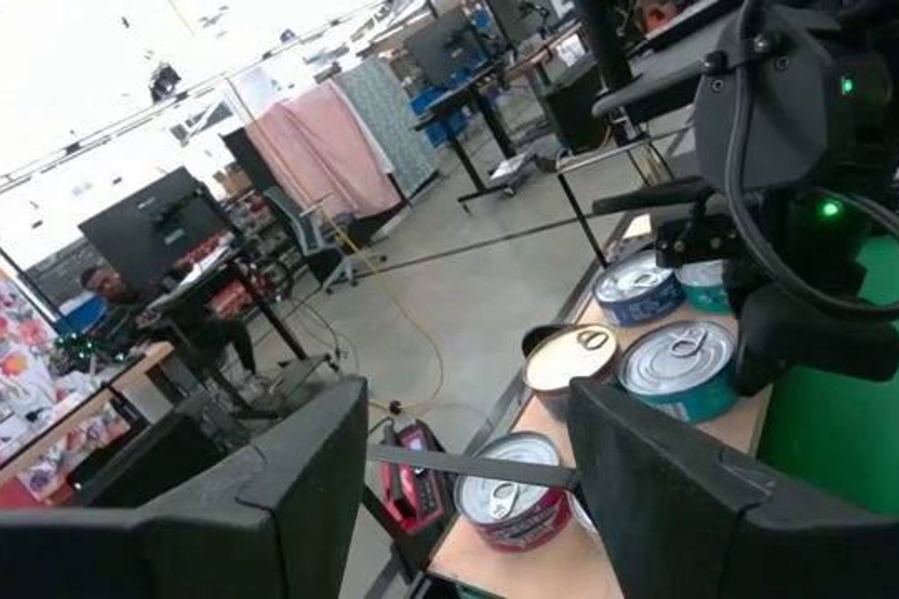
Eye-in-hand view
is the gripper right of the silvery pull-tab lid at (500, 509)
Nope.
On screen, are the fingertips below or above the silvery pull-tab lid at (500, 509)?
Above.
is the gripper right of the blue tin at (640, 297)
Nope.
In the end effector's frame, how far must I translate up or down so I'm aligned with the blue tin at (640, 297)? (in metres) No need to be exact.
down: 0.11
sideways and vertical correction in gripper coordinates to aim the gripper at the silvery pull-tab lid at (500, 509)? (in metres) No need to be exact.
right: 0.04 and down: 0.21
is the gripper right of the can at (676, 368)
Nope.
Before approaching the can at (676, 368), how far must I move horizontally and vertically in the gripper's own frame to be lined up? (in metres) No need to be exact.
right: 0.17 and down: 0.12
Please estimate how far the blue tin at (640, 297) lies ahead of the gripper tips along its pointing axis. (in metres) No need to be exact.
0.37
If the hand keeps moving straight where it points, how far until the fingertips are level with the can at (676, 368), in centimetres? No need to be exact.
26
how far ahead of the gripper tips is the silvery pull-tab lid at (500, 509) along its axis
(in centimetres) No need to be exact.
21
